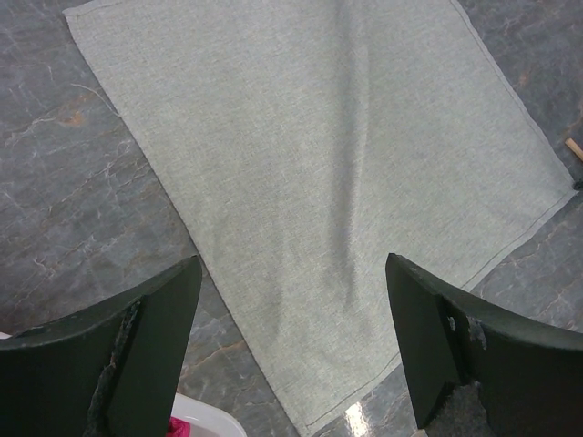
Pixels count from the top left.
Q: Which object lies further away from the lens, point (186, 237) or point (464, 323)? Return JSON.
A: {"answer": "point (186, 237)"}
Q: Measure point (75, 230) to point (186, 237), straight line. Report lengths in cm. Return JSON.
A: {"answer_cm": 10}
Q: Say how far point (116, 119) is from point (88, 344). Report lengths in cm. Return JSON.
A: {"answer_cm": 33}
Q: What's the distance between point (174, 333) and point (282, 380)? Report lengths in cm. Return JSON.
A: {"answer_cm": 26}
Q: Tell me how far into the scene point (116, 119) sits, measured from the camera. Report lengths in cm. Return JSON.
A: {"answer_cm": 35}
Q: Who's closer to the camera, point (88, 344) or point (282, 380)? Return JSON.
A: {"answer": "point (88, 344)"}
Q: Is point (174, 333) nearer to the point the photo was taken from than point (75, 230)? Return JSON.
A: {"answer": true}
